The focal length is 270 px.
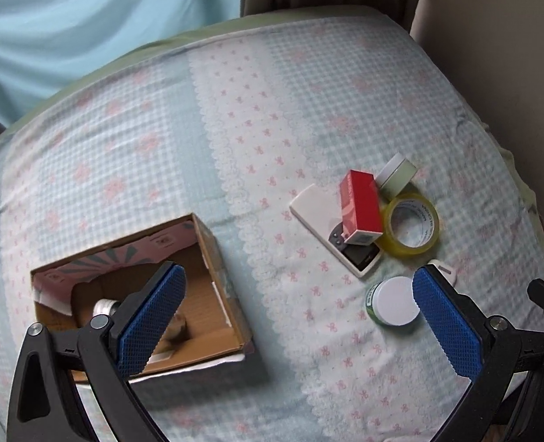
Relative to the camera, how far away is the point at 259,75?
0.519 metres

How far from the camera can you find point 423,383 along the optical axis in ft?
0.998

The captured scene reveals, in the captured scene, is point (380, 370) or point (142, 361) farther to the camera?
point (380, 370)

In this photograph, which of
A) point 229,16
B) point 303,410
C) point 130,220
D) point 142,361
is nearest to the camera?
point 142,361

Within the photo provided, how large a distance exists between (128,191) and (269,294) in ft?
1.057

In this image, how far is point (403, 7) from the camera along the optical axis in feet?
1.858

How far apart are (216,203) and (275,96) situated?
243mm

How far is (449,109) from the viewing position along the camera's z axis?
443mm

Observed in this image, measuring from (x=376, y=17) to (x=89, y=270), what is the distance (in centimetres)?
88.9

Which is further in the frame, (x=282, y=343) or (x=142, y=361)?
(x=282, y=343)

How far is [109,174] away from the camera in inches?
19.04

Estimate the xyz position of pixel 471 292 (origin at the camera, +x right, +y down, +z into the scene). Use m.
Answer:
(0.316, 0.126, 0.340)

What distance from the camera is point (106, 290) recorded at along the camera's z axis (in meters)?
0.391

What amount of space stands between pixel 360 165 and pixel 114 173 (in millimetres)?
477

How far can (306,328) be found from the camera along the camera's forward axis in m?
0.361

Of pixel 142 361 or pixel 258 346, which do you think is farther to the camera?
pixel 258 346

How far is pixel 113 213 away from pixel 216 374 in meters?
0.335

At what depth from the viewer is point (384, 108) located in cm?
46.0

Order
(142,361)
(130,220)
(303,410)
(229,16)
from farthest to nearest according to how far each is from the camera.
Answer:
(229,16) > (130,220) > (303,410) > (142,361)

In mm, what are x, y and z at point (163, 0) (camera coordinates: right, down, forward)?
(-351, -641, 564)

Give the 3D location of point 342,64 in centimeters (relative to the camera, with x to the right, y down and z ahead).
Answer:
(14.9, -34.1, 50.6)

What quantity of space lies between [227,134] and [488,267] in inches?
20.86

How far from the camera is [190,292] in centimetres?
39.2
